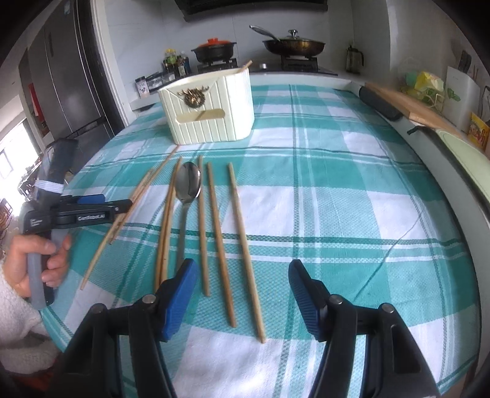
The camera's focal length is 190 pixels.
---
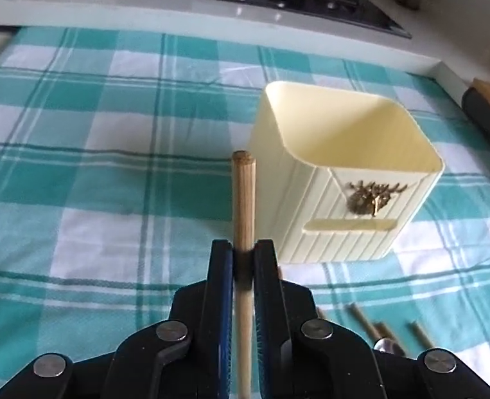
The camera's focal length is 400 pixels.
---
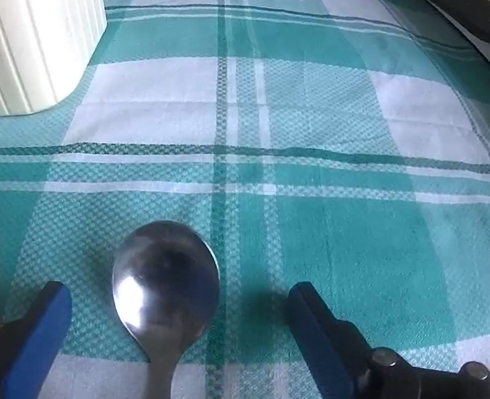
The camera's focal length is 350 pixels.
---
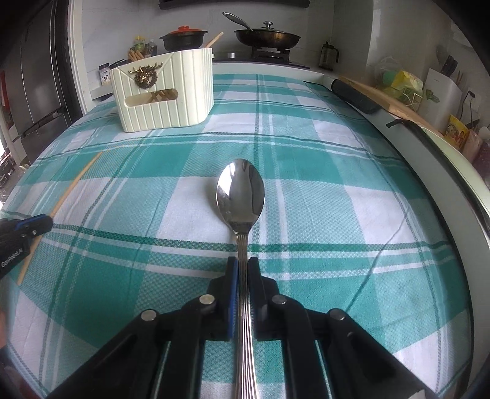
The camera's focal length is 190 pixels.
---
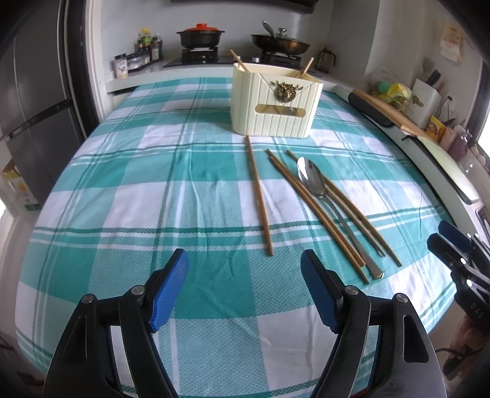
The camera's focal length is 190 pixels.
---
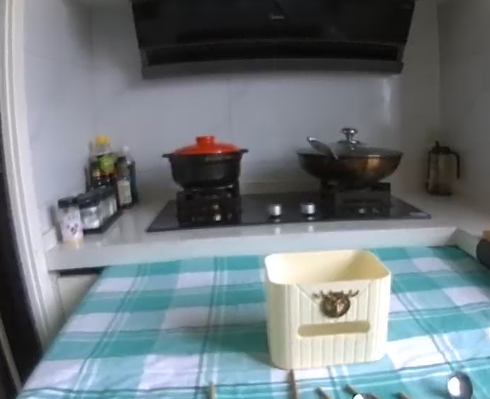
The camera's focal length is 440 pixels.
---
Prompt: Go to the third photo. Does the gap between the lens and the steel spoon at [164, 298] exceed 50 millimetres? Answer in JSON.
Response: {"result": true}

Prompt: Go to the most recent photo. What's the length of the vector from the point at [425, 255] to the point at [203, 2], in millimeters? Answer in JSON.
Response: {"result_mm": 975}

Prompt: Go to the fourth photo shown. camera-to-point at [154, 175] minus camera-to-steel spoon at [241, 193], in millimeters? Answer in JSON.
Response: {"result_mm": 32}

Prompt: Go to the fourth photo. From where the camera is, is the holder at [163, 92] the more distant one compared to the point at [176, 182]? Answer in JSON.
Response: {"result": true}

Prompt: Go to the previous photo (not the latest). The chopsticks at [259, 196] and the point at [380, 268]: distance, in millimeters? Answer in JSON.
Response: {"result_mm": 187}

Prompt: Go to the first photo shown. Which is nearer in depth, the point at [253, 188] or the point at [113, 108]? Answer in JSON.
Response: {"result": "point at [253, 188]"}

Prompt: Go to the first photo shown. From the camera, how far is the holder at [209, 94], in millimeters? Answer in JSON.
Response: {"result_mm": 265}

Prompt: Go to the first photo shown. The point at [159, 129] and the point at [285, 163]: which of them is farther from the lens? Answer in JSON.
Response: {"result": "point at [159, 129]"}

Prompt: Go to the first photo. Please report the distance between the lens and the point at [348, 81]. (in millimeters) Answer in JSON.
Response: {"result_mm": 512}

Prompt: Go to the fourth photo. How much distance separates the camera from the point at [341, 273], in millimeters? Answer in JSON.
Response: {"result_mm": 122}

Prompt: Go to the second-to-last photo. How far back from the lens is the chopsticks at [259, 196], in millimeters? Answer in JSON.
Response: {"result_mm": 241}

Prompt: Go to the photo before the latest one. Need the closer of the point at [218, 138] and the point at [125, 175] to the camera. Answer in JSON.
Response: {"result": "point at [125, 175]"}

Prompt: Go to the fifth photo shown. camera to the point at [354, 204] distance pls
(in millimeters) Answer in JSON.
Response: {"result_mm": 254}

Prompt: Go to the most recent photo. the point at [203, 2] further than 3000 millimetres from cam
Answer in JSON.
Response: {"result": false}

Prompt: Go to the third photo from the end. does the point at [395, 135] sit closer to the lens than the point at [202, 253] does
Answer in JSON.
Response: {"result": false}

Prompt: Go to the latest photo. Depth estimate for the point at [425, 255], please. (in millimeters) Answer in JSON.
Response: {"result_mm": 971}

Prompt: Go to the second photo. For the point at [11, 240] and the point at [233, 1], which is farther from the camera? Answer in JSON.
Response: {"result": "point at [233, 1]"}

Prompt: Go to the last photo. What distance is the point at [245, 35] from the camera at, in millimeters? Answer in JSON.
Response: {"result_mm": 1351}

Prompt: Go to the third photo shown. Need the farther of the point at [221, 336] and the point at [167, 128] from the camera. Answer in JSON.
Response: {"result": "point at [167, 128]"}

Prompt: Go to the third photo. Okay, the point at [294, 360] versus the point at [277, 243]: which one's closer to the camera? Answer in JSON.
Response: {"result": "point at [294, 360]"}

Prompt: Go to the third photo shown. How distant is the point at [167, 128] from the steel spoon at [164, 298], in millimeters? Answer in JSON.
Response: {"result_mm": 92}

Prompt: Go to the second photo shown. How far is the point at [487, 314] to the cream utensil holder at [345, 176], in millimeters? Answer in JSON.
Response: {"result_mm": 258}

